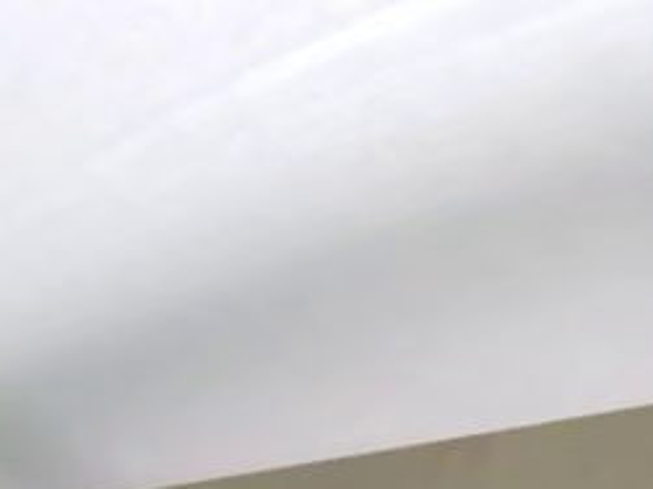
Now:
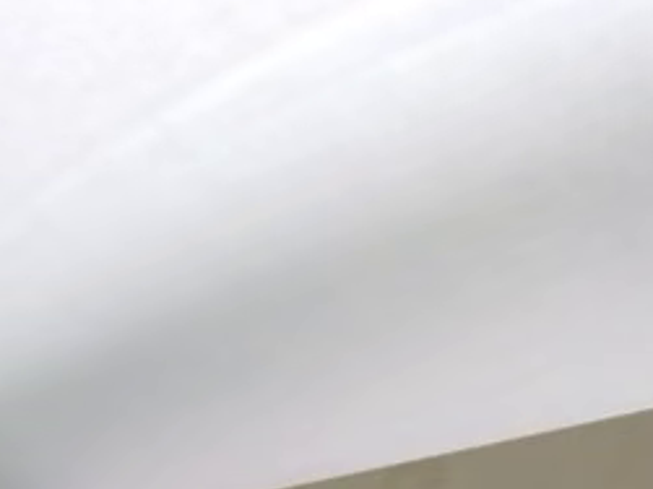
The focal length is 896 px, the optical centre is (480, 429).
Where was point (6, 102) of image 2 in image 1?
[78, 68]
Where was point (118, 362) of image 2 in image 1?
[168, 330]
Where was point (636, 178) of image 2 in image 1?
out of view
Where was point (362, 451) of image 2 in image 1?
[404, 428]
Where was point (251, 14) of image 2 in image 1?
out of view
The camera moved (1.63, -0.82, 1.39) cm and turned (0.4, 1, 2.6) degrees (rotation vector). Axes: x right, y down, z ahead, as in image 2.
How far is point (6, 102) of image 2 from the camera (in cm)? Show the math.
In image 1: (78, 68)
Lens distortion: too large to triangulate
Depth ≈ 37.5 cm
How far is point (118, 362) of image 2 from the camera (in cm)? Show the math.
In image 1: (168, 330)
Lens distortion: too large to triangulate
Depth ≈ 54.2 cm
